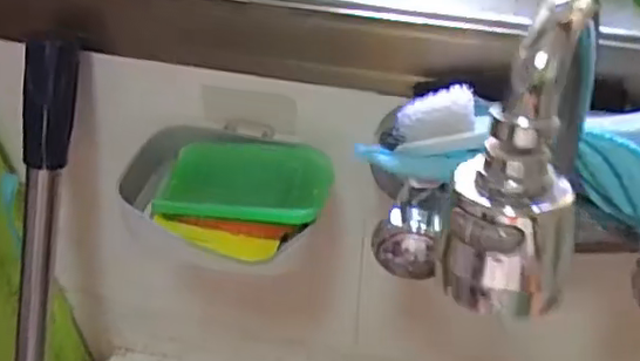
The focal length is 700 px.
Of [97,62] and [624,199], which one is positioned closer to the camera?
[624,199]

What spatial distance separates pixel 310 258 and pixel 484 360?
17.7 centimetres

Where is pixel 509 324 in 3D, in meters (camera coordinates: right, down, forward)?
(0.155, 0.118, 0.577)

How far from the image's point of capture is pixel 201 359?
671 millimetres

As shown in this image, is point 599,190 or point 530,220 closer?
point 530,220

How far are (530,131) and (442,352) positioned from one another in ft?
1.289

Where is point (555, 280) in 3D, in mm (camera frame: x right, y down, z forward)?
(90, 39, 271)

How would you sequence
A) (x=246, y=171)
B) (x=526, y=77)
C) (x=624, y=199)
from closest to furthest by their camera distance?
1. (x=526, y=77)
2. (x=624, y=199)
3. (x=246, y=171)

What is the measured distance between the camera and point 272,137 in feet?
1.608

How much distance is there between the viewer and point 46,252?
52.9 cm

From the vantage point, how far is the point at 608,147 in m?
0.372

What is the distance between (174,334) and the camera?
2.171 feet

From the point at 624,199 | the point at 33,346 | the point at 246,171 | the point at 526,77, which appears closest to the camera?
the point at 526,77

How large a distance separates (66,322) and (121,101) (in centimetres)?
29.1

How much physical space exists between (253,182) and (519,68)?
232mm

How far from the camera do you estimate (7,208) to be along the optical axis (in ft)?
1.871

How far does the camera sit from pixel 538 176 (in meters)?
0.258

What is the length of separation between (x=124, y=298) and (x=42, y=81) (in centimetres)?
25.2

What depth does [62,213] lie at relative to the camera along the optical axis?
618 mm

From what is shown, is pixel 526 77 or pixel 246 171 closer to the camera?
pixel 526 77

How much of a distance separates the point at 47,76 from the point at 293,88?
0.166 meters

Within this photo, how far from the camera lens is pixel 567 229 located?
0.867 feet

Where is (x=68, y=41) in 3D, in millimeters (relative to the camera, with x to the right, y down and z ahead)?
(-168, -93, 470)
